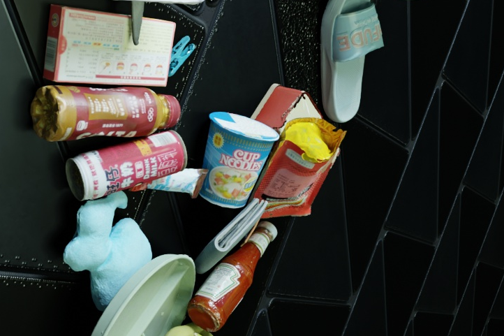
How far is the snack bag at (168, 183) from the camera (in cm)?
82.1
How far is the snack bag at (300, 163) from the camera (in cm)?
93.9
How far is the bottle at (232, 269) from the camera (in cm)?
96.1
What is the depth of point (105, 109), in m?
0.684
